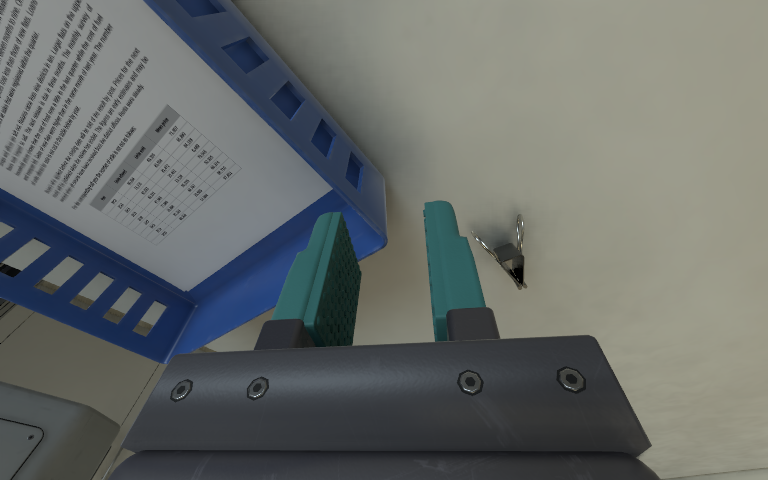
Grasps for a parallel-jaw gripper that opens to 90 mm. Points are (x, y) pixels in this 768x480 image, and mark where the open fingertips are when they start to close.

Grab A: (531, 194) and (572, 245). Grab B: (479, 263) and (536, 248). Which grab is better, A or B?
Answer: B

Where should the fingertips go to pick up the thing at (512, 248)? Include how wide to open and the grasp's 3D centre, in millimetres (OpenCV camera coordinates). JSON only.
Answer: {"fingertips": [[504, 210], [513, 281]], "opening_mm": 75, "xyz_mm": [94, 7, 229]}

